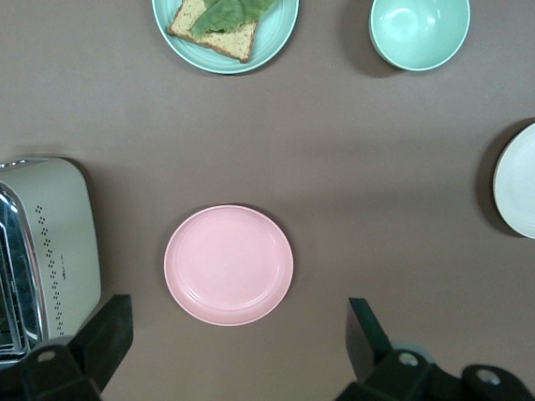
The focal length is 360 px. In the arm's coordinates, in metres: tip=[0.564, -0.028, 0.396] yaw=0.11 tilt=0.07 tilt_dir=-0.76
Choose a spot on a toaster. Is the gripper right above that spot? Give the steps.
Toaster: pixel (30, 269)
Where the gripper would land: (245, 184)
Error right in the image ≈ -0.230 m
Error up in the image ≈ -0.059 m
Image right, in the arm's axes = (cos(yaw), sin(yaw)) = (cos(0.11), sin(0.11)) = (0.994, 0.110)
Image up, in the arm's axes = (-sin(yaw), cos(yaw)) = (-0.110, 0.994)
Move = error right · image right + error up · image up = -0.230 · (0.994, 0.110) + (-0.059) · (-0.110, 0.994) = (-0.222, -0.084) m
Goal = tip + move = (0.564, -0.028) + (-0.222, -0.084) = (0.342, -0.112) m
Distance to move = √((-0.222)² + (-0.084)²) = 0.237 m
Lined up (within 0.02 m)? 0.237 ≥ 0.02, so no
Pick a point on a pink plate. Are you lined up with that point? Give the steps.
Pink plate: pixel (228, 256)
Where the gripper would land: (245, 184)
Error right in the image ≈ -0.030 m
Error up in the image ≈ -0.115 m
Image right, in the arm's axes = (cos(yaw), sin(yaw)) = (cos(0.11), sin(0.11)) = (0.994, 0.110)
Image up, in the arm's axes = (-sin(yaw), cos(yaw)) = (-0.110, 0.994)
Move = error right · image right + error up · image up = -0.030 · (0.994, 0.110) + (-0.115) · (-0.110, 0.994) = (-0.017, -0.118) m
Goal = tip + move = (0.564, -0.028) + (-0.017, -0.118) = (0.547, -0.146) m
Distance to move = √((-0.017)² + (-0.118)²) = 0.119 m
Lined up (within 0.02 m)? 0.119 ≥ 0.02, so no
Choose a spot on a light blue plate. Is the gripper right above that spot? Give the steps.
Light blue plate: pixel (277, 22)
Where the gripper would land: (245, 184)
Error right in the image ≈ 0.053 m
Error up in the image ≈ 0.232 m
Image right, in the arm's axes = (cos(yaw), sin(yaw)) = (cos(0.11), sin(0.11)) = (0.994, 0.110)
Image up, in the arm's axes = (-sin(yaw), cos(yaw)) = (-0.110, 0.994)
Move = error right · image right + error up · image up = 0.053 · (0.994, 0.110) + 0.232 · (-0.110, 0.994) = (0.027, 0.236) m
Goal = tip + move = (0.564, -0.028) + (0.027, 0.236) = (0.591, 0.208) m
Distance to move = √(0.027² + 0.236²) = 0.238 m
Lined up (within 0.02 m)? 0.238 ≥ 0.02, so no
